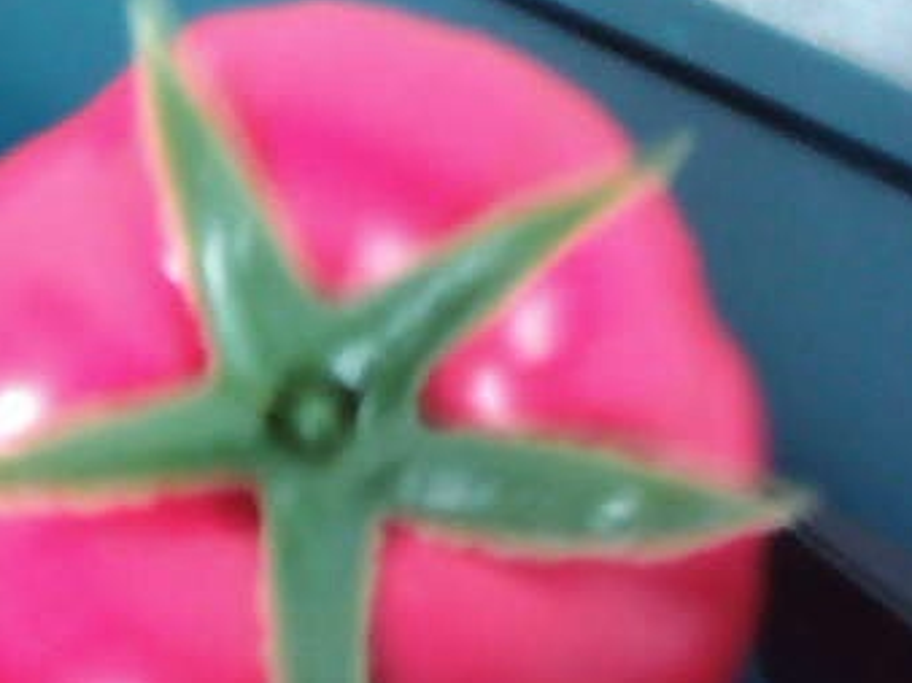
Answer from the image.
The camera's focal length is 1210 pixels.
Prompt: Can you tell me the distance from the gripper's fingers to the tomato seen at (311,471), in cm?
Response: 4.5cm

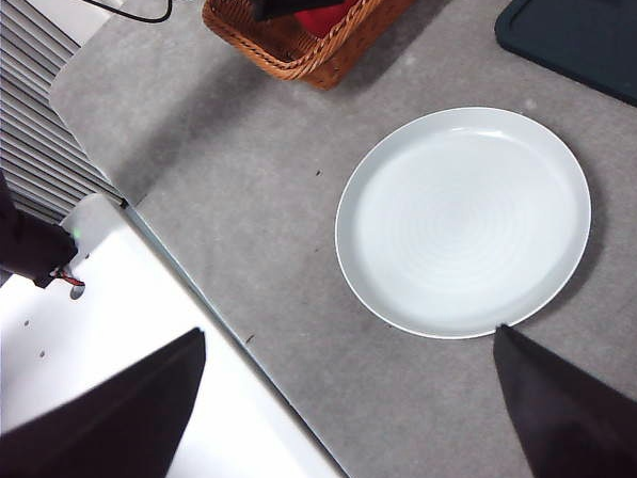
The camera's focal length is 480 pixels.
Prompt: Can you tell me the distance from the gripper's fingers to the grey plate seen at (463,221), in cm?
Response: 25.9cm

